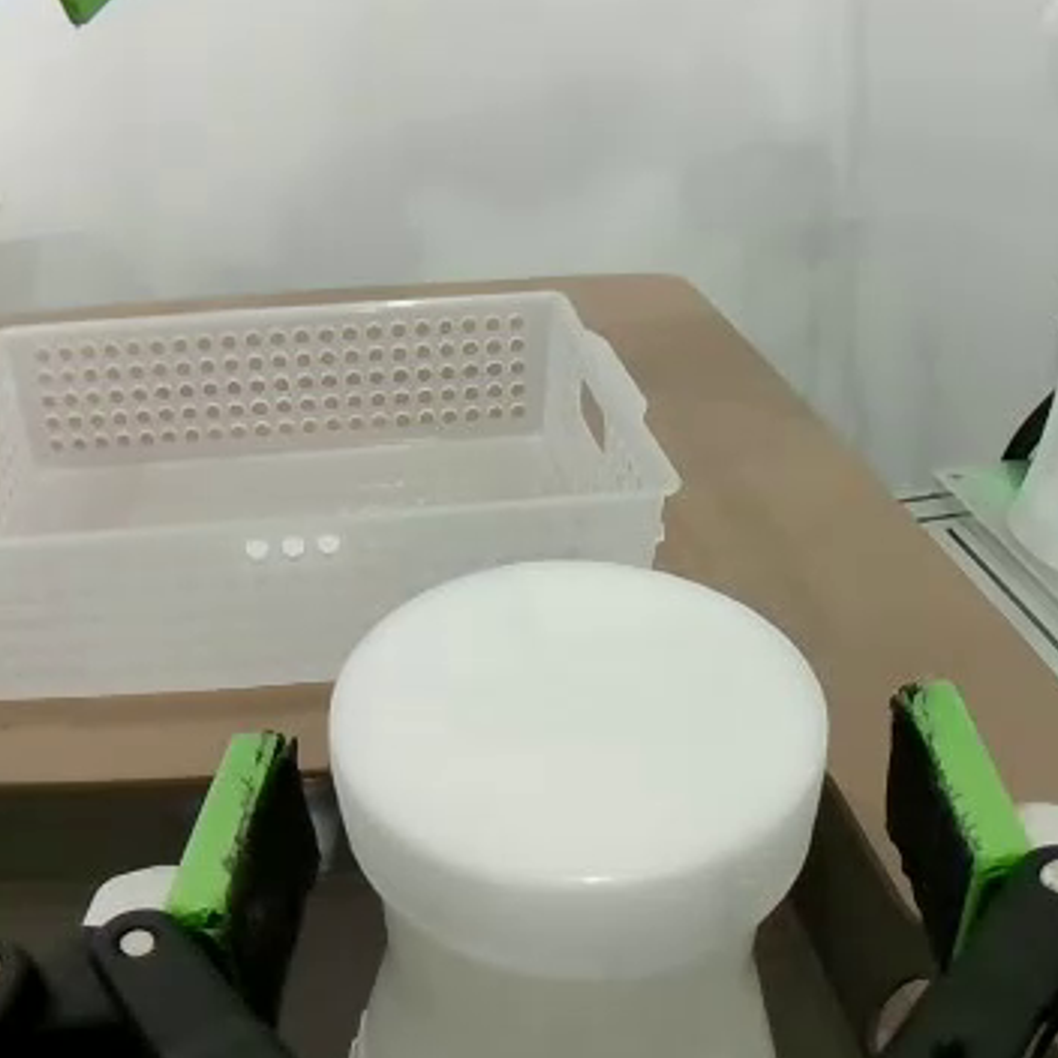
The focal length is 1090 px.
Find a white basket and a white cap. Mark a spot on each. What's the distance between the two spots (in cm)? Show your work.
White basket: at (145, 575), depth ≈ 33.4 cm
White cap: at (581, 746), depth ≈ 11.3 cm
Gap in the image plane ≈ 13.3 cm
Depth gap = 33.4 − 11.3 = 22.1 cm
Distance = √(gap in the image plane² + depth gap²) = √(13.3² + 22.1²) = 25.8 cm
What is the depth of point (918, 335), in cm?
149.6
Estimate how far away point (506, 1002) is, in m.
0.107
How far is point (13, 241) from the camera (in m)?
1.191
